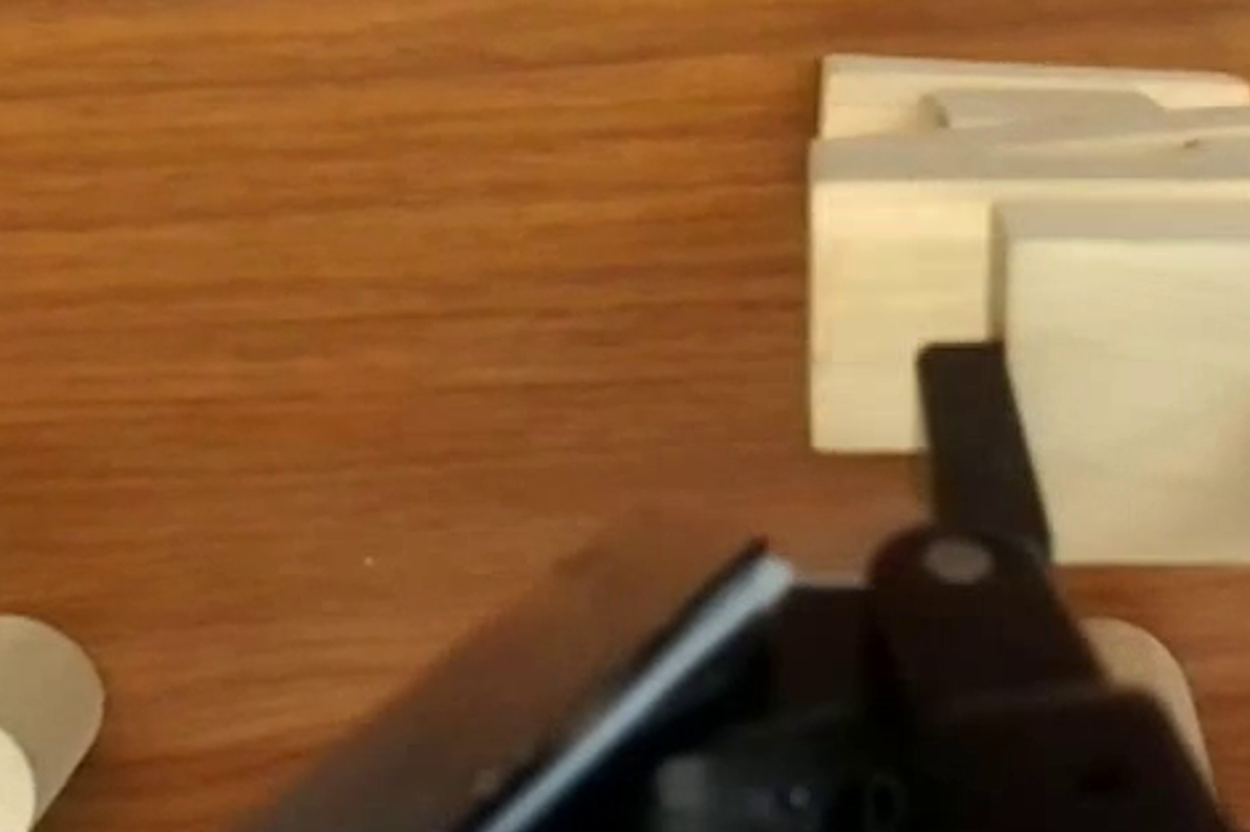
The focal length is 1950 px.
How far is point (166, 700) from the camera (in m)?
0.315
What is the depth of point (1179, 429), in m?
0.178
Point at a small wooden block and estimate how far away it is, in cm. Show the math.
Location: (1176, 299)
Opposite edges: (1180, 203), (1183, 562)
Size in pixels = √((1183 − 1180)² + (562 − 203)²) = 359 px
Physical size ≈ 3.3 cm
Depth = focal length × physical size ÷ size in pixels = 1950 × 3.3 ÷ 359 = 17.9 cm
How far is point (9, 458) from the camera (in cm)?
30.5
